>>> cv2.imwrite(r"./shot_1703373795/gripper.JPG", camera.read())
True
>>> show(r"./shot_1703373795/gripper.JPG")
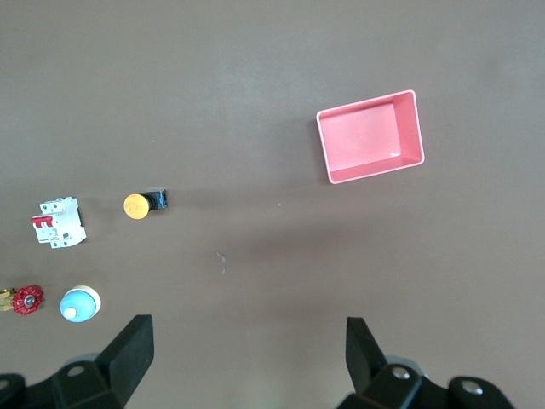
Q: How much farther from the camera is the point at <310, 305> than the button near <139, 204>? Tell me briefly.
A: Estimated 119 millimetres.
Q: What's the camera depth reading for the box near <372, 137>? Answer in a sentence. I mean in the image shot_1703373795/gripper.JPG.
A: It's roughly 546 millimetres from the lens.
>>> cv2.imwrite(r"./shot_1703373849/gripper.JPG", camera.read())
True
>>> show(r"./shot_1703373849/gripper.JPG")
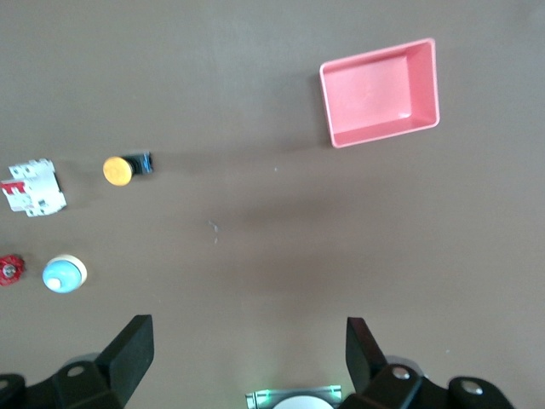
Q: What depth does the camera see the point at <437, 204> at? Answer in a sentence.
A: I'd estimate 546 millimetres.
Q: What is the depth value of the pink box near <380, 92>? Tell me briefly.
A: 486 millimetres from the camera.
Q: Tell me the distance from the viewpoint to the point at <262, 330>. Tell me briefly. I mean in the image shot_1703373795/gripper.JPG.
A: Approximately 626 millimetres.
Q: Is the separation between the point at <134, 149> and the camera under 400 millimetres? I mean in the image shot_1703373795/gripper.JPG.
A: No
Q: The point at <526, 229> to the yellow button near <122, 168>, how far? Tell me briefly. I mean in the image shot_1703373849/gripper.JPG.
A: 657 millimetres or so.
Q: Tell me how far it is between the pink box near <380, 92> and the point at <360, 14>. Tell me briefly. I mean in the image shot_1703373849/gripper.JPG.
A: roughly 111 millimetres
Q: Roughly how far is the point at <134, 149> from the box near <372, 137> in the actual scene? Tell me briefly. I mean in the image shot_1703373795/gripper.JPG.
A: Around 401 millimetres, point to point.
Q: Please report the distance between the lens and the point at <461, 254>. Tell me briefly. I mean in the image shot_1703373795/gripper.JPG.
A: 590 millimetres, roughly.
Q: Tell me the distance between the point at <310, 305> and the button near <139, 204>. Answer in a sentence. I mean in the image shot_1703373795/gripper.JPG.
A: They're about 349 millimetres apart.
